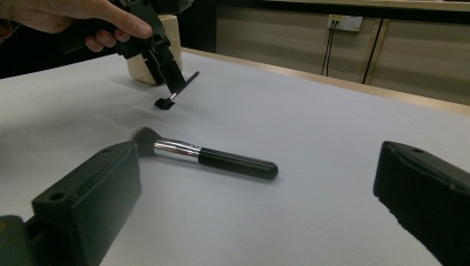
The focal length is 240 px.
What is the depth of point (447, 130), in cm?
30.7
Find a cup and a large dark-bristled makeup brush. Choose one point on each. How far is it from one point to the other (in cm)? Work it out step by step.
Cup: pixel (139, 72), depth: about 43.0 cm
Large dark-bristled makeup brush: pixel (154, 145), depth: about 25.5 cm
Offset in the image plane: about 14.9 cm
Depth offset = 43.0 - 25.5 = 17.5 cm
Total distance = sqrt(offset in the image plane^2 + depth offset^2) = sqrt(14.9^2 + 17.5^2) = 23.0 cm
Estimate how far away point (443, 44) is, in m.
1.134
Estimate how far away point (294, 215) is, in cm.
20.0
